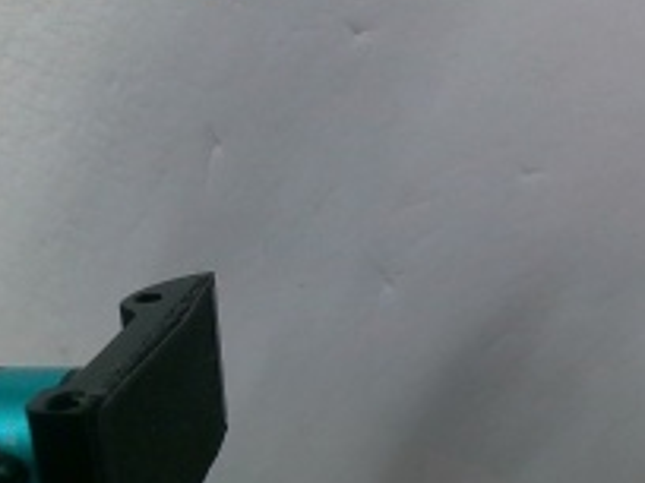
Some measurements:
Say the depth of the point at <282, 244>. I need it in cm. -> 14.6
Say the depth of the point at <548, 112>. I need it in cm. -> 13.3
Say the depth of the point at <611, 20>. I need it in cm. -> 12.9
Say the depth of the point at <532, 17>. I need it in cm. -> 13.2
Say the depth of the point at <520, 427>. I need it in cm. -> 14.3
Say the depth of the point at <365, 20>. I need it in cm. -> 13.7
